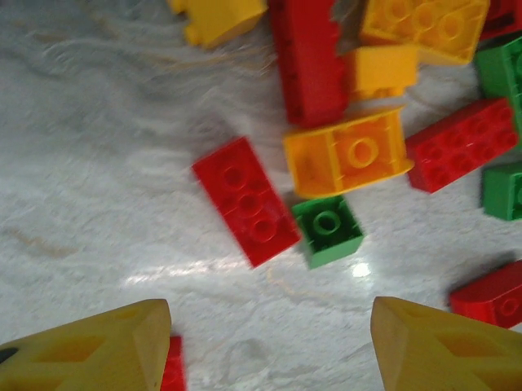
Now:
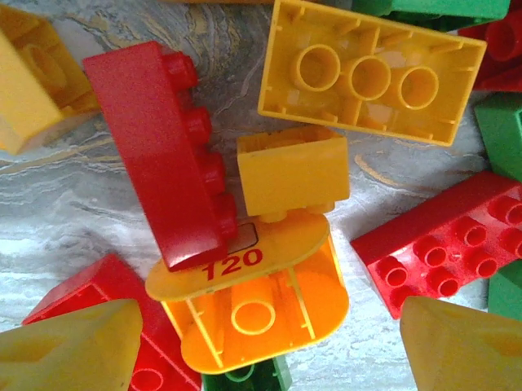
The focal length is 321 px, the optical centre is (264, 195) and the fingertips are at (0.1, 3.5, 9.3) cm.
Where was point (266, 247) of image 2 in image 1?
[367, 110]
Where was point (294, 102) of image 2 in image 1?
[383, 27]
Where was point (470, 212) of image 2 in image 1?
[476, 114]
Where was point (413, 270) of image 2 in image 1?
[443, 153]
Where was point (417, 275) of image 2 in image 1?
[445, 158]
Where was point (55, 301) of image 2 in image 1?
[206, 158]
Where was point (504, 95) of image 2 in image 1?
[493, 42]
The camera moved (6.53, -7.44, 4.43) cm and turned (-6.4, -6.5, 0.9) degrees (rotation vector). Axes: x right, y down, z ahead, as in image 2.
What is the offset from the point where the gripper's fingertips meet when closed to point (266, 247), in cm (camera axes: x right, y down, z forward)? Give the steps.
Same point in image 1: (367, 110)
Lens distortion: small
With the camera's turn undone = (367, 110) rotated by (6.4, 6.5, -0.9) degrees = (412, 63)
Shift in y = 63 - 247 = -184 px
Pixels from centre = 63 - 195 = -132 px
Depth = (focal length * move down - pixels from centre * move ahead) / shift = (321 * (-7.44) - (-132) * 4.43) / (-184) = (-2388.24 - (-584.76)) / (-184) = -1803.48 / (-184) = 9.8 cm
Right of the camera = (x - centre x) * depth / focal length = (266 - 264) * 9.8 / 321 = 0.1 cm
Down from the camera = (y - centre y) * depth / focal length = (247 - 195) * 9.8 / 321 = 1.6 cm
Offset = (right, down, depth) - fingertips = (0.1, 1.6, 9.8) - (0.1, 3.5, 9.3) = (0.0, -1.9, 0.5) cm
Between the fingers? maybe
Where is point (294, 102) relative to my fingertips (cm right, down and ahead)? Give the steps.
Same point in image 1: (383, 27)
Lens distortion: small
With the camera's turn undone = (383, 27) rotated by (6.4, 6.5, -0.9) degrees = (434, -35)
Shift in x = 434 - 294 = 140 px
Pixels from centre = 434 - 264 = 170 px
Depth = (focal length * move right - pixels from centre * move ahead) / shift = (321 * 6.53 - 170 * 4.43) / 140 = (2096.13 - 753.1) / 140 = 1343.03 / 140 = 9.6 cm
Right of the camera = (x - centre x) * depth / focal length = (294 - 264) * 9.6 / 321 = 0.9 cm
Down from the camera = (y - centre y) * depth / focal length = (102 - 195) * 9.6 / 321 = -2.8 cm
Offset = (right, down, depth) - fingertips = (0.9, -2.8, 9.6) - (0.1, 3.5, 9.3) = (0.8, -6.3, 0.3) cm
Between the fingers? no
